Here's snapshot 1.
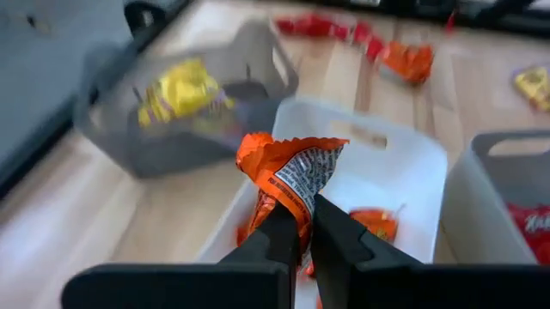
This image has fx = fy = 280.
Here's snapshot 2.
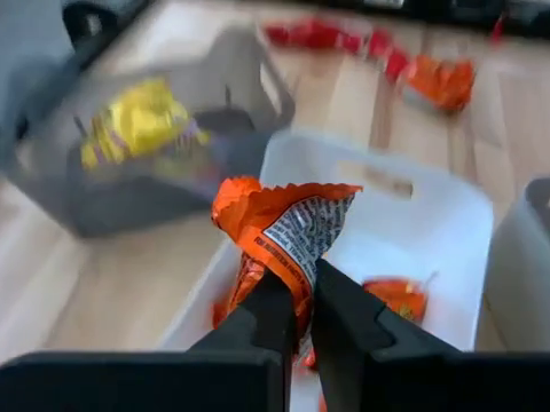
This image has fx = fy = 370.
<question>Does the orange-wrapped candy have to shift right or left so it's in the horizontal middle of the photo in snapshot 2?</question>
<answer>left</answer>
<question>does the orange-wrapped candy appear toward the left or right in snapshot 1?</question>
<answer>right</answer>
